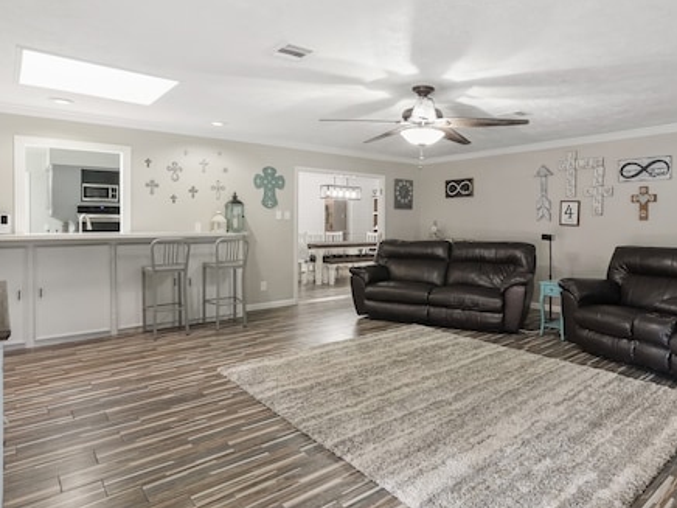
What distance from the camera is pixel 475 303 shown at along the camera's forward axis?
16.2ft

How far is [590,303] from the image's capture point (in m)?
4.12

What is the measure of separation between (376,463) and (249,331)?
314cm

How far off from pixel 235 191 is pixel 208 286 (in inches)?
50.9

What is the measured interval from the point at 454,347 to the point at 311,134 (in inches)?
129

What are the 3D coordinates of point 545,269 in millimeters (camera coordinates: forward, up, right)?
(5901, -225, 2989)

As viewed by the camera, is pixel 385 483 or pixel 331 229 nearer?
pixel 385 483

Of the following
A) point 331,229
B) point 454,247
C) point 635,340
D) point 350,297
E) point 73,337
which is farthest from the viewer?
point 331,229

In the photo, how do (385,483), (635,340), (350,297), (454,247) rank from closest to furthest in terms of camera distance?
(385,483) → (635,340) → (454,247) → (350,297)

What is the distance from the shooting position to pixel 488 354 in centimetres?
406

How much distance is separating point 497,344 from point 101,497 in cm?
350

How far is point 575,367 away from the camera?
3.63 meters

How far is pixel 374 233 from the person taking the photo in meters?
11.0

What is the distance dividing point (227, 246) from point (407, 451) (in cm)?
396

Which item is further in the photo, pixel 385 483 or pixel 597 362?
pixel 597 362

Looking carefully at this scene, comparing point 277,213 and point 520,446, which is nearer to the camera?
point 520,446

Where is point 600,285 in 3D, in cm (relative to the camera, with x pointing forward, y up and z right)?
(421, -33, 272)

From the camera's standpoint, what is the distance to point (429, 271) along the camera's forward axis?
5.88 meters

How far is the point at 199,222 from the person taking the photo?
5.85m

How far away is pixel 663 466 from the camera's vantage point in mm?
2158

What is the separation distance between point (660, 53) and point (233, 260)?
487 cm

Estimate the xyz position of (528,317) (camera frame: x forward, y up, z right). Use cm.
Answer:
(556, -85, 256)

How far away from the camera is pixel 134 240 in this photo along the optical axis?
5196mm
